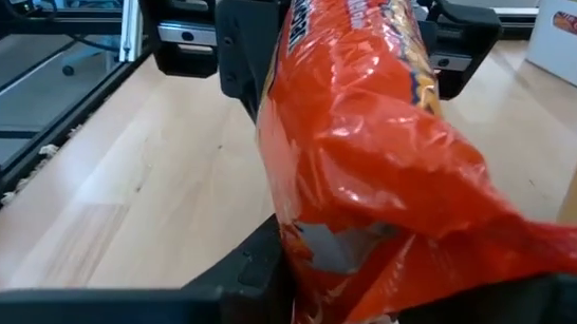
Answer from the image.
[INFO] pixel (417, 177) camera distance: 0.053 m.
[INFO] pixel (164, 174) camera distance: 0.278 m.
[INFO] pixel (365, 8) compared to pixel (202, 165), nearer: Pixel (365, 8).
